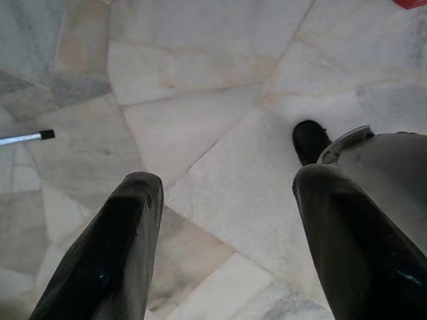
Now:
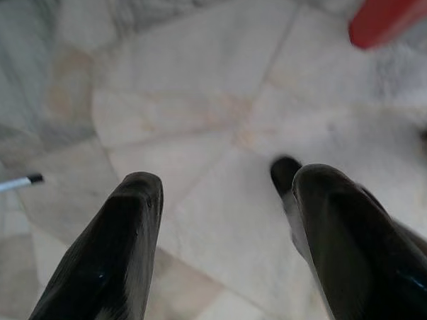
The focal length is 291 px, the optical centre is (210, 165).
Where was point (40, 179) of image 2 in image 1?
[52, 135]
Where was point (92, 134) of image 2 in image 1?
[107, 89]
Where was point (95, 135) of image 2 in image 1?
[110, 90]
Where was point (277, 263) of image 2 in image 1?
[292, 231]
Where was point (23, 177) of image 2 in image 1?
[34, 132]
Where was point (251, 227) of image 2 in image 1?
[268, 193]
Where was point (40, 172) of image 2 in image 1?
[51, 127]
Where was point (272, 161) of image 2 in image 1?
[295, 125]
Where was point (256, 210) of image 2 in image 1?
[274, 176]
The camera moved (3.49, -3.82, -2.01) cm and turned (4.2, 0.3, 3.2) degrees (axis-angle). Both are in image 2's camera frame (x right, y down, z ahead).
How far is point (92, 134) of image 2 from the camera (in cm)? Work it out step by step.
Same point in image 1: (107, 89)
Lens distortion: small
Corrected for the turn = (107, 89) rotated by (-4.2, -0.3, -3.2) degrees = (103, 117)
Shift in y = 117 - 134 = -17 px
Pixels from centre = 117 - 165 = -48 px
Depth = (focal length * move down - pixels from centre * move ahead) / shift = (291 * (-3.82) - (-48) * (-2.01)) / (-17) = (-1111.62 - 96.48) / (-17) = -1208.1 / (-17) = 71.1 cm
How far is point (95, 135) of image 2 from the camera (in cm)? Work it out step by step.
Same point in image 1: (110, 90)
Lens distortion: small
Corrected for the turn = (110, 90) rotated by (-4.2, -0.3, -3.2) degrees = (106, 118)
Shift in y = 118 - 135 = -17 px
Pixels from centre = 118 - 165 = -47 px
Depth = (focal length * move down - pixels from centre * move ahead) / shift = (291 * (-3.82) - (-47) * (-2.01)) / (-17) = (-1111.62 - 94.47) / (-17) = -1206.09 / (-17) = 70.9 cm
